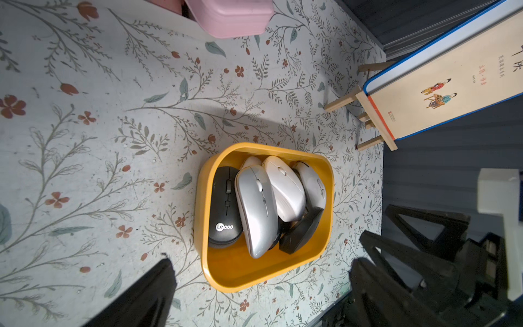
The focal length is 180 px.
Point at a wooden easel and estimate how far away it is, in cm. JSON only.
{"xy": [369, 117], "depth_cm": 42.3}
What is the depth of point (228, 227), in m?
0.22
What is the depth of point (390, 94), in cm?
35.8
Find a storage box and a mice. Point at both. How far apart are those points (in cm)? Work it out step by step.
Storage box: pixel (222, 266), depth ≈ 24.3 cm
Mice: pixel (255, 194), depth ≈ 21.7 cm
Difference across the image ≈ 10.3 cm
Depth difference = 24.3 - 21.7 = 2.6 cm
Distance = sqrt(difference across the image^2 + depth difference^2) = sqrt(10.3^2 + 2.6^2) = 10.6 cm
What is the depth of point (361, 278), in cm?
8.6
